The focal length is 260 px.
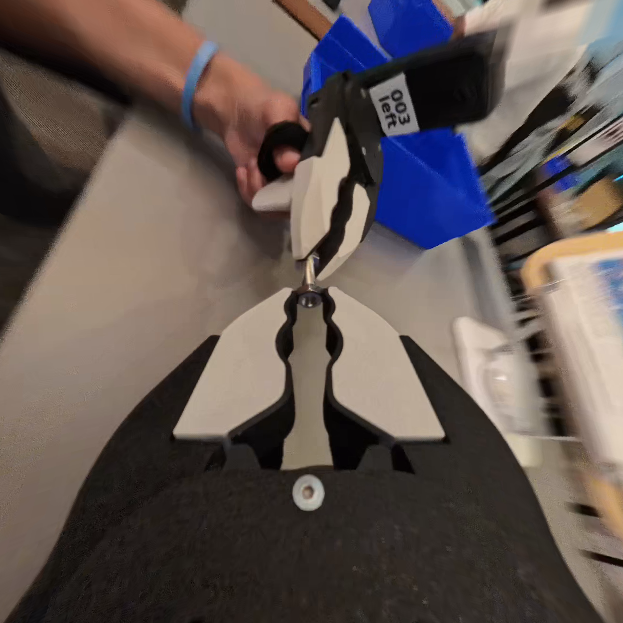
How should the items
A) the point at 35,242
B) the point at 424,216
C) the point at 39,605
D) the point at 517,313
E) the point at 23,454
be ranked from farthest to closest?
the point at 517,313 > the point at 424,216 > the point at 35,242 > the point at 23,454 > the point at 39,605

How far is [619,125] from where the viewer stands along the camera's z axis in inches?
33.54

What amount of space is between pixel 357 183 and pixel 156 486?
0.193 m

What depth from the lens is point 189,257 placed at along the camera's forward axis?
0.712 feet

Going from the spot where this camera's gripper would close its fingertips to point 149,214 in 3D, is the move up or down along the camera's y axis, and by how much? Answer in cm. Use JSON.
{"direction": "up", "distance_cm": 6.8}

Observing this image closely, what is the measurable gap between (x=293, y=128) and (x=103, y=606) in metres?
0.197

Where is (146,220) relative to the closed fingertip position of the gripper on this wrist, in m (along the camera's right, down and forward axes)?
(-0.131, -0.063, 0.064)

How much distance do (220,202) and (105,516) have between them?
0.840ft

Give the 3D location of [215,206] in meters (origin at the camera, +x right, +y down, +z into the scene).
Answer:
(-0.091, -0.100, 0.250)

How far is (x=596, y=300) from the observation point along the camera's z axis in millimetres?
308

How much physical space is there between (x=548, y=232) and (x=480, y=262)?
87.47 inches

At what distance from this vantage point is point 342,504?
48 millimetres

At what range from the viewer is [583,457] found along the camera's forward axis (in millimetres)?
270

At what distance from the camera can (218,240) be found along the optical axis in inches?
9.37

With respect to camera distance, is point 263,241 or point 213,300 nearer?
point 213,300

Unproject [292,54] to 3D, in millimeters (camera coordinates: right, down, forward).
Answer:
(-32, -436, 443)

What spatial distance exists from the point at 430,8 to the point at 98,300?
43.84 inches

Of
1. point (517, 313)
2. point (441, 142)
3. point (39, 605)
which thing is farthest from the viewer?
point (517, 313)

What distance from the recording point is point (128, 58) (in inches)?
7.79

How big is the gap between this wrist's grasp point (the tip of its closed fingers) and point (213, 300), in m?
0.108

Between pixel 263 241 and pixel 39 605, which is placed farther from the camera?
pixel 263 241

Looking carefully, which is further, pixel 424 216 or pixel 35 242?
pixel 424 216

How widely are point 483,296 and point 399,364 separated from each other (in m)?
0.576

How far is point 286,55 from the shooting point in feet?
1.404

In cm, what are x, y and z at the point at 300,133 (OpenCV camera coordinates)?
(-0.7, -10.9, 16.1)

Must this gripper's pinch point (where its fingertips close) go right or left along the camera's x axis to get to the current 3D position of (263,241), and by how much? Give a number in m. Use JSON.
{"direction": "left", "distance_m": 0.048}

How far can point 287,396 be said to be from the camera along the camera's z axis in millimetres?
73
